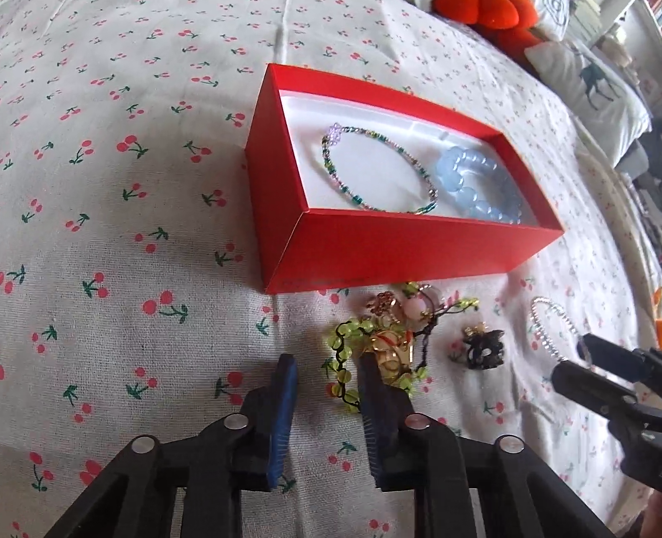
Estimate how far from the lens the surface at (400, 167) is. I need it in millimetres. 150
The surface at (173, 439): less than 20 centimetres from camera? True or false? true
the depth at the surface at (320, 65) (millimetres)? 223
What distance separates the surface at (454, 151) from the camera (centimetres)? 16.8
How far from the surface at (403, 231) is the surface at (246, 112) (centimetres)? 13.0
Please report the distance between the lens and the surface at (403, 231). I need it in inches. 4.3
